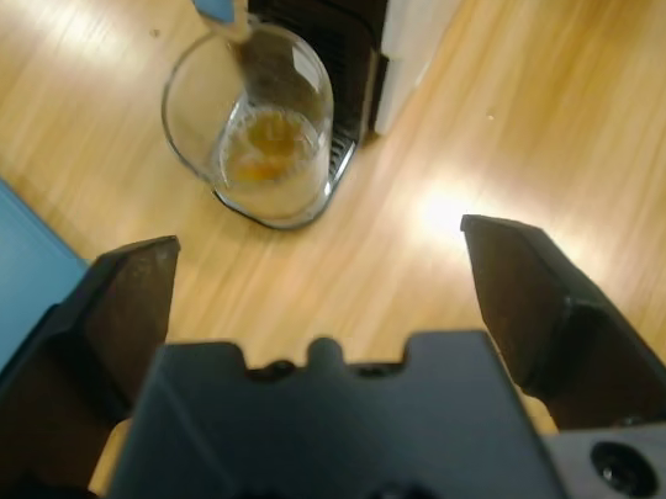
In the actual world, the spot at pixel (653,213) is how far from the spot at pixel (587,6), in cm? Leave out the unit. 16.2
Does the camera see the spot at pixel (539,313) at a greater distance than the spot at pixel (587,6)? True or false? false
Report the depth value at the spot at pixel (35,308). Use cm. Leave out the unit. 24.9
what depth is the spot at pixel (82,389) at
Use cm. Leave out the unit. 7.4
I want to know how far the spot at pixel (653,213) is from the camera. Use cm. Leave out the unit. 25.9
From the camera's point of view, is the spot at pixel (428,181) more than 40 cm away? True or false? false
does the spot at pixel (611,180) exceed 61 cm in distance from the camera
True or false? false
